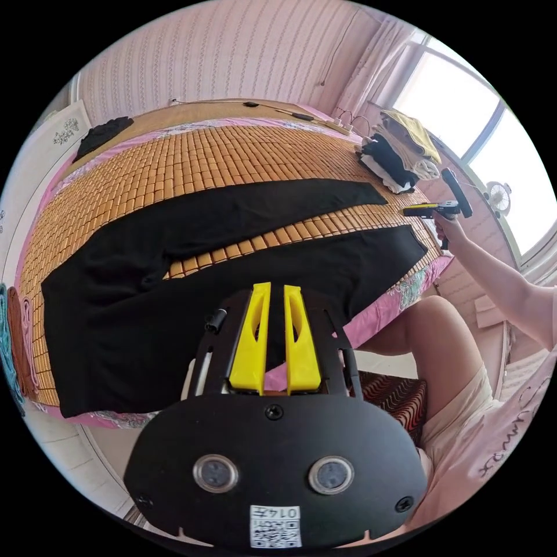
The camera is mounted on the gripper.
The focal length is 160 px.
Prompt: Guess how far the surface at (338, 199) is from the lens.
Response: 44.5 cm

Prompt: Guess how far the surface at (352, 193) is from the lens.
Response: 48.3 cm

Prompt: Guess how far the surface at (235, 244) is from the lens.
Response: 30.9 cm

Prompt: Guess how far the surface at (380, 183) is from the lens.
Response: 61.9 cm

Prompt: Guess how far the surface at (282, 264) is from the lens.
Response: 30.5 cm

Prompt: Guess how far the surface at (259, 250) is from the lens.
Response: 30.8 cm

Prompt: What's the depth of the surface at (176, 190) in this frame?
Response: 34.0 cm

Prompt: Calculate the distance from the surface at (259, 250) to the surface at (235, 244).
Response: 5.1 cm

